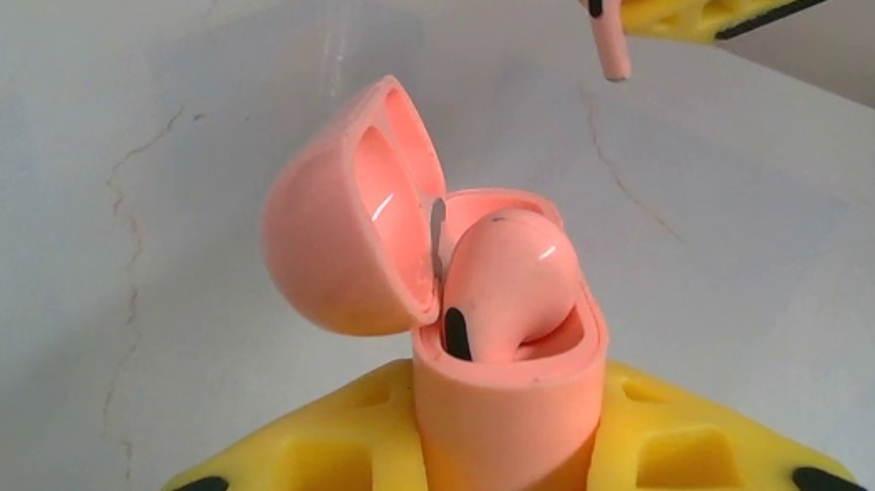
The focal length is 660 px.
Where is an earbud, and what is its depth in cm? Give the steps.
Location: (515, 284)
Opposite edges: (445, 286), (580, 286)
Size in pixels = 580 − 445 = 135 px
Real size ≈ 1.5 cm
Depth = focal length × real size / size in pixels = 660 × 1.5 / 135 = 7.3 cm
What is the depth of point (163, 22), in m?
0.431
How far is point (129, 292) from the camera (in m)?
0.252
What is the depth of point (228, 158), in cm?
33.1
